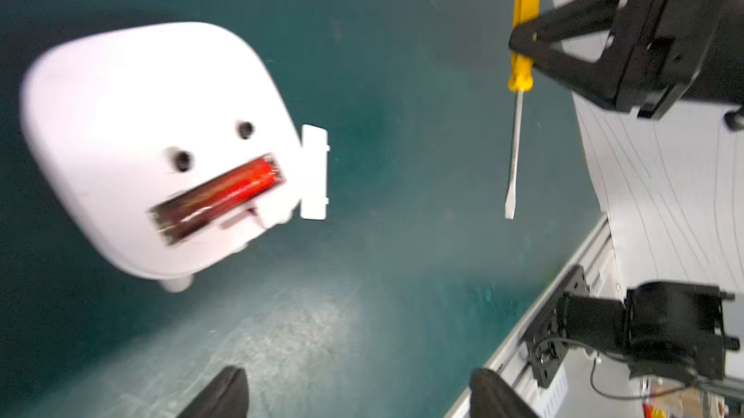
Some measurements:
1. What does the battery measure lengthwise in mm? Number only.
53
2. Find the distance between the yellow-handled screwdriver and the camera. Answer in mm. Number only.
236
